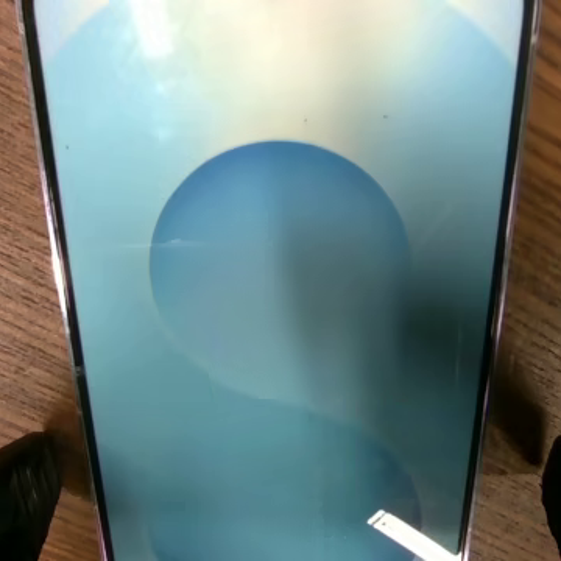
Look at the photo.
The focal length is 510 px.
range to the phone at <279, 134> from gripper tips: 2.3 inches
